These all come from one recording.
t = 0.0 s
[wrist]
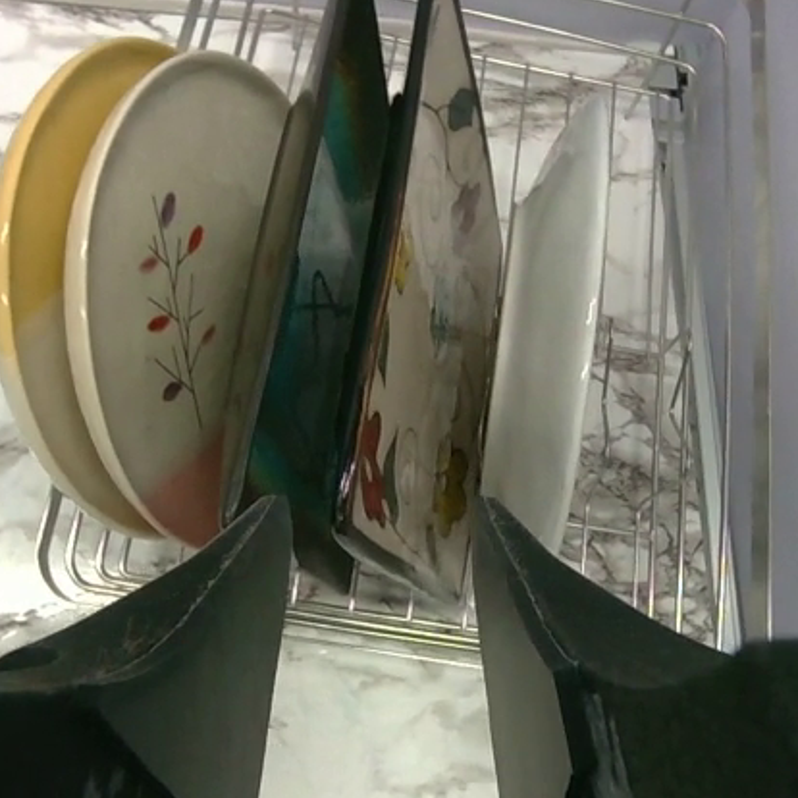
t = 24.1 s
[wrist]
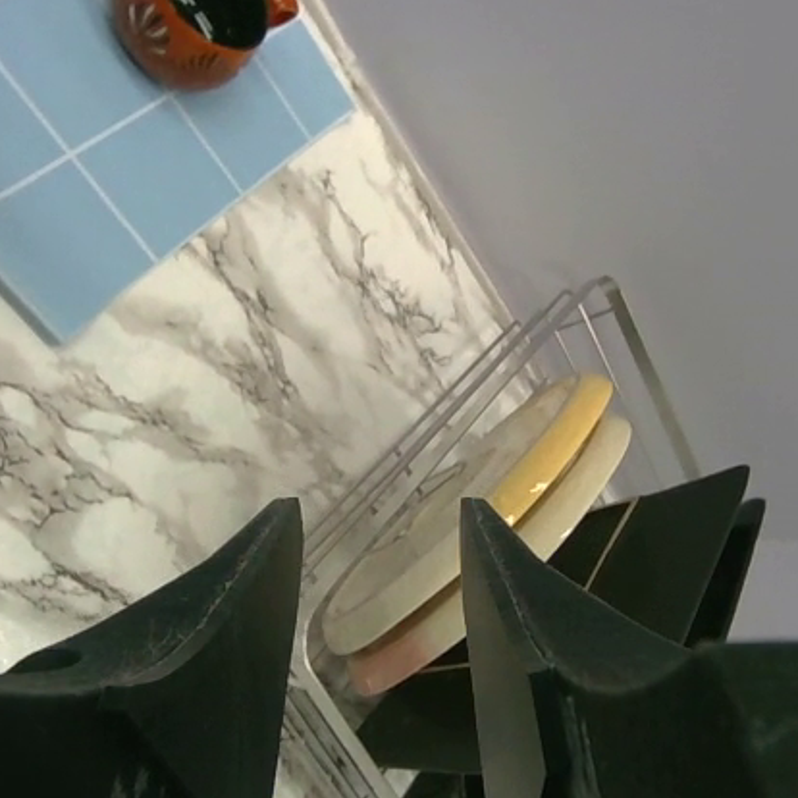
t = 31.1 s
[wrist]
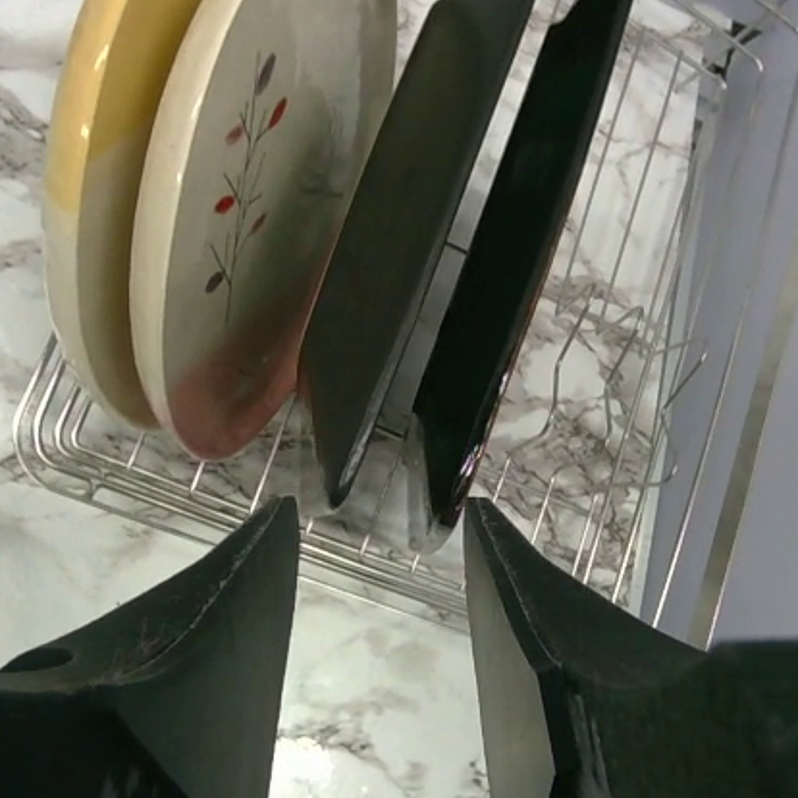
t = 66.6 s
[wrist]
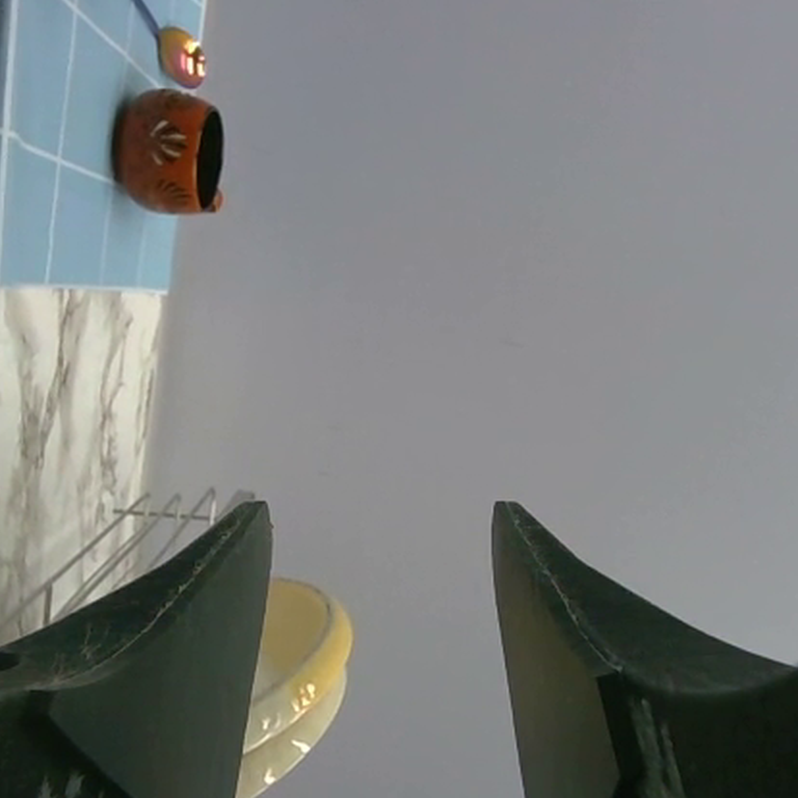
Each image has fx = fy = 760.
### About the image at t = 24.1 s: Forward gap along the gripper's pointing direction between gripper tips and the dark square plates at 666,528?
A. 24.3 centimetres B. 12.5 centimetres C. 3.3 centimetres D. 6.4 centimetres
B

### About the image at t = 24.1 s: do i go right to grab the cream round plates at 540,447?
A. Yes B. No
A

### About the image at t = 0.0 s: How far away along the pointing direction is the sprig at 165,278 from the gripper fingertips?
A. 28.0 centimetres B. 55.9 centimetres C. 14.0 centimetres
C

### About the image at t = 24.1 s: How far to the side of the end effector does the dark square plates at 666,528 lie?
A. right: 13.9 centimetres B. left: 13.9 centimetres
A

